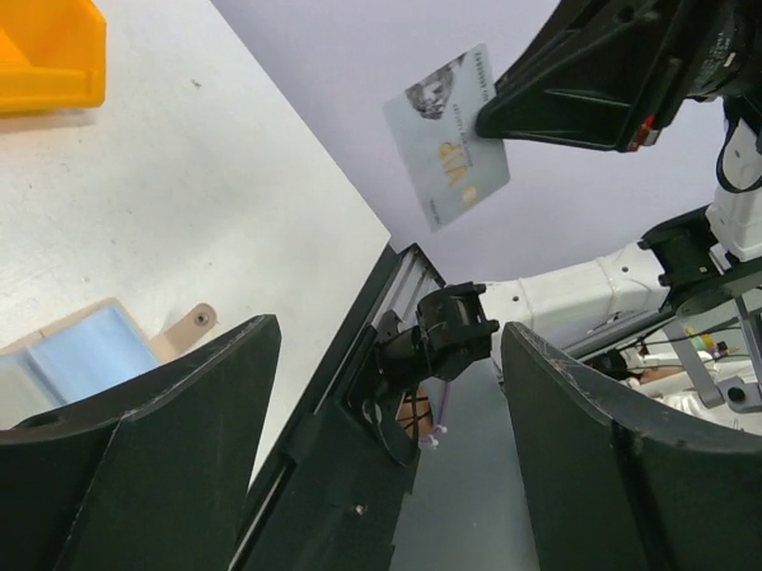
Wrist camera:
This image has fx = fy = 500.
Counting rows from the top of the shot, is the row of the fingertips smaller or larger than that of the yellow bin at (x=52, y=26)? larger
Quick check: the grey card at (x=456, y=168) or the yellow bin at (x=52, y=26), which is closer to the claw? grey card
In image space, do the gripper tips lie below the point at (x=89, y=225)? yes
